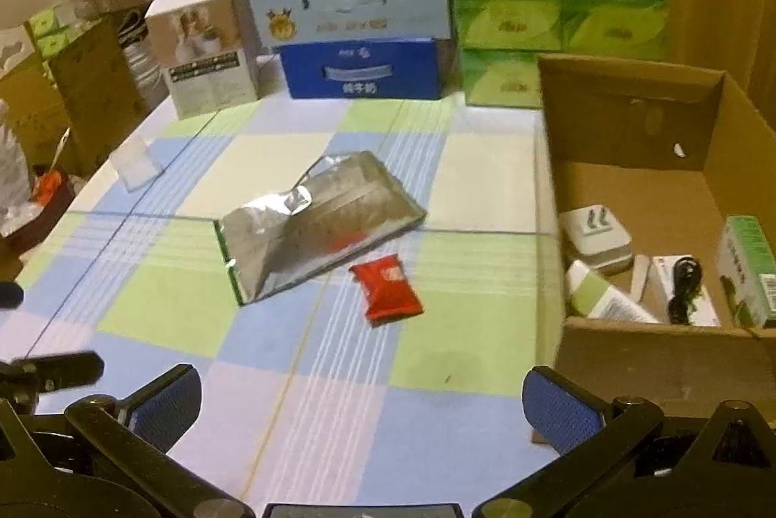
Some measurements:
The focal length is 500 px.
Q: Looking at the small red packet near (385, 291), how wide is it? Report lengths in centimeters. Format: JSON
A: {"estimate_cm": 4.0}
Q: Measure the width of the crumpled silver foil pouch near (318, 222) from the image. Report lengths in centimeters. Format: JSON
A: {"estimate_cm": 8.4}
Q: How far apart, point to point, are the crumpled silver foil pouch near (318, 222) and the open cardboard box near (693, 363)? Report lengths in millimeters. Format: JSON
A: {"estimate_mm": 323}
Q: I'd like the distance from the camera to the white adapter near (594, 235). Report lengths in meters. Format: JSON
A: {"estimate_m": 0.390}
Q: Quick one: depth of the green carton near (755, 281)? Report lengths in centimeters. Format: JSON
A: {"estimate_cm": 29.0}
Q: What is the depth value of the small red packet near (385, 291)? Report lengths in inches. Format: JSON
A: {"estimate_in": 16.0}
